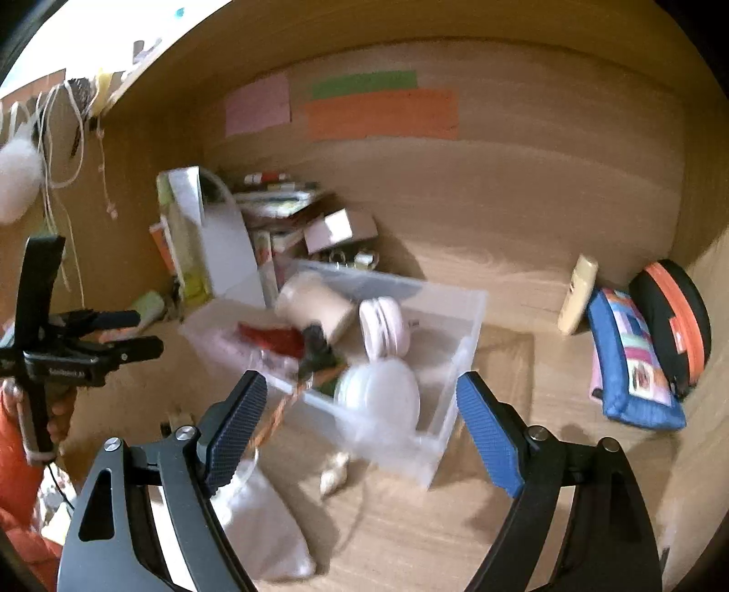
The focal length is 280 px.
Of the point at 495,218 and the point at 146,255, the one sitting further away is the point at 146,255.
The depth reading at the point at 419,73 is 24.7 cm.
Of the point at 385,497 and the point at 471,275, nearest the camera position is the point at 385,497.
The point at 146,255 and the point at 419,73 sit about 50.4 cm from each other.
